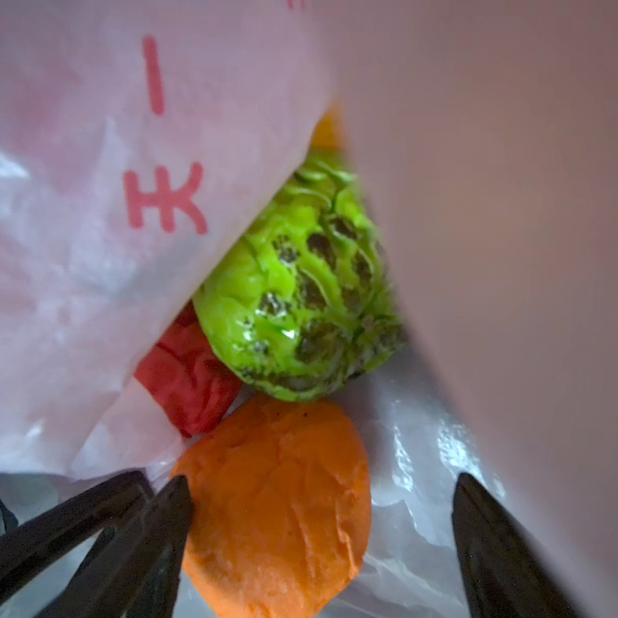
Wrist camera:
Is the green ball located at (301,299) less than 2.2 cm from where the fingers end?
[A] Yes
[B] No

B

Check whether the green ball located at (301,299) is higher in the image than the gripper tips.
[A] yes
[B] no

A

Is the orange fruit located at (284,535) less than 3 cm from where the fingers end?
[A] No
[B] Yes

B

